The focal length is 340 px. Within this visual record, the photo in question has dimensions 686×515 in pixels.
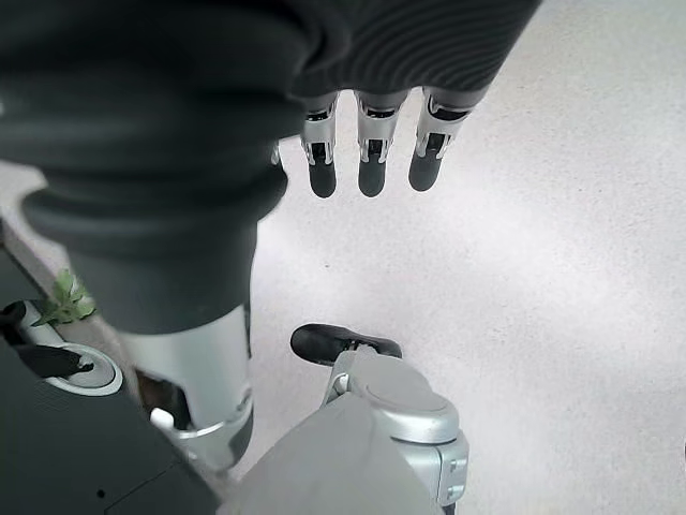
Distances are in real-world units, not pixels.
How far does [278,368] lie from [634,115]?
699 millimetres

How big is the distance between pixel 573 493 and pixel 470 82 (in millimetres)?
634

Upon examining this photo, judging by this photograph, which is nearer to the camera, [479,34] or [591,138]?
[479,34]

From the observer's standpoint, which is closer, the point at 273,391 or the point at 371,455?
the point at 371,455

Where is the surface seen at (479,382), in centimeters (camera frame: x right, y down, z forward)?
(23.8, 17.0, 52.9)

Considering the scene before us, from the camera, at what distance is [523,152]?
55.0 cm

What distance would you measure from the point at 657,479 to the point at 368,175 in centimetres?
63.6

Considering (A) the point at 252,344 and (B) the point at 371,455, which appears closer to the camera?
(B) the point at 371,455

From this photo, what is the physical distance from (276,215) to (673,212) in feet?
2.042

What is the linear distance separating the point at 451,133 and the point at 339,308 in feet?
1.493

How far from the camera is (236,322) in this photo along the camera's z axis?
0.229 feet

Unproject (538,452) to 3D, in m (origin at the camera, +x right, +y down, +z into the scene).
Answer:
(0.316, 0.266, 0.505)

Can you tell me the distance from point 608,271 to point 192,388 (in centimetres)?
62.8

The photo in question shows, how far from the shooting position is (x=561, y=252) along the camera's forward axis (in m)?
0.523

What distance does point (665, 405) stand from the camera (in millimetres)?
480

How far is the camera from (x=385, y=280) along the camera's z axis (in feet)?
1.879

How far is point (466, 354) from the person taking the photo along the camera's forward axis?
1.759ft

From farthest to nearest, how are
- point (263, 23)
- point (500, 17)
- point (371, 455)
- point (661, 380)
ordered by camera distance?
point (661, 380) > point (371, 455) > point (500, 17) > point (263, 23)

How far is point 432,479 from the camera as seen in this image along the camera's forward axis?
0.221m

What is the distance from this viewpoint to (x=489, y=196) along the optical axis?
0.554m

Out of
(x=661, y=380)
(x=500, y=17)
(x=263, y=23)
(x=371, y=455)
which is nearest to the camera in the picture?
(x=263, y=23)

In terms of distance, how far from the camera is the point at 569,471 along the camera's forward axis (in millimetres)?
496

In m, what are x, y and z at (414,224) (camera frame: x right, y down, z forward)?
(0.149, -0.083, 0.574)
